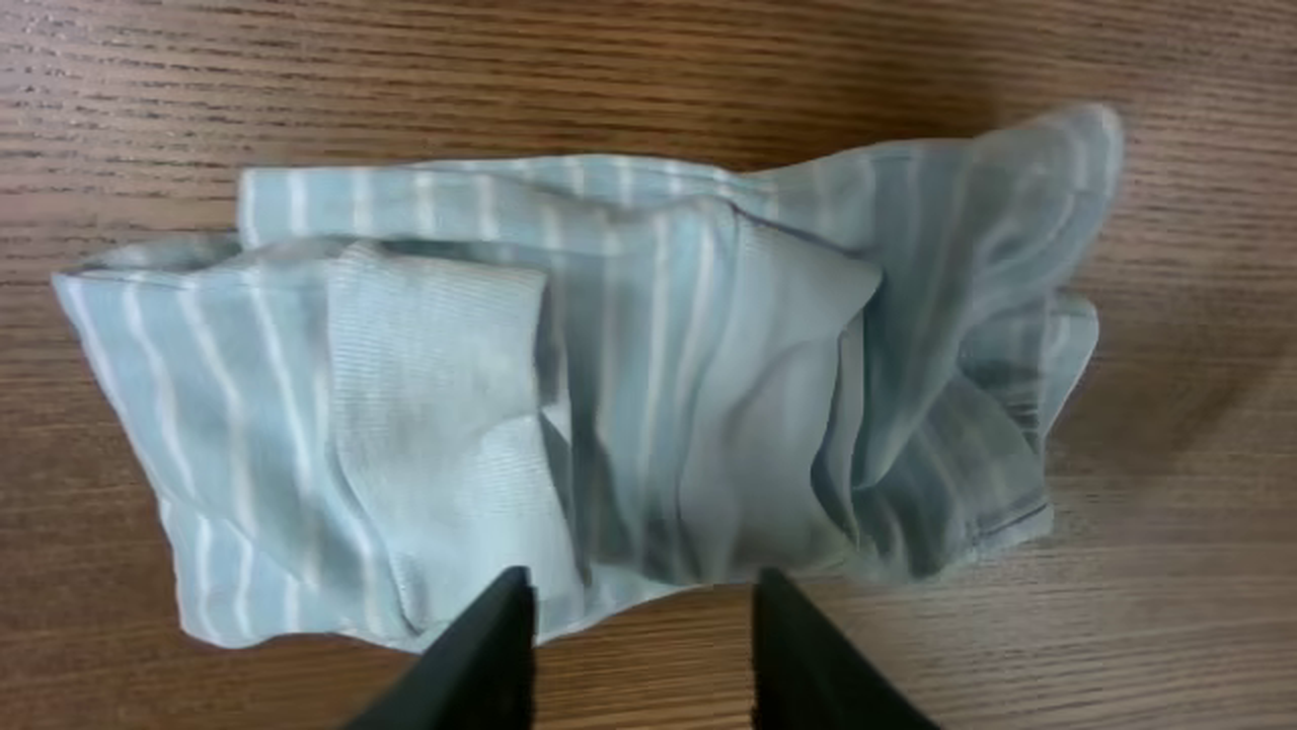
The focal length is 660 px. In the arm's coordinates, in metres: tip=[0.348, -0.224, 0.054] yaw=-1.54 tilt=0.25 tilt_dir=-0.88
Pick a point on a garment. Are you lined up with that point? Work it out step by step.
Garment: pixel (641, 376)
Spot straight below the gripper: (603, 466)
Gap right in the image: about 0.008 m
Gap up in the image: about 0.020 m
Image right, in the arm's axes = (cos(yaw), sin(yaw)) = (cos(-1.54), sin(-1.54)) = (0.031, -1.000)
Image up, in the arm's axes = (-sin(yaw), cos(yaw)) = (1.000, 0.031)
Move = gap right * image right + gap up * image up = 0.008 * (0.031, -1.000) + 0.020 * (1.000, 0.031) = (0.020, -0.007) m
Target = tip + move = (0.348, -0.224) + (0.020, -0.007) = (0.368, -0.231) m
Distance to move = sqrt(0.020^2 + (-0.007)^2) = 0.021 m
Lined up (within 0.02 m)? 0.021 >= 0.02, so no
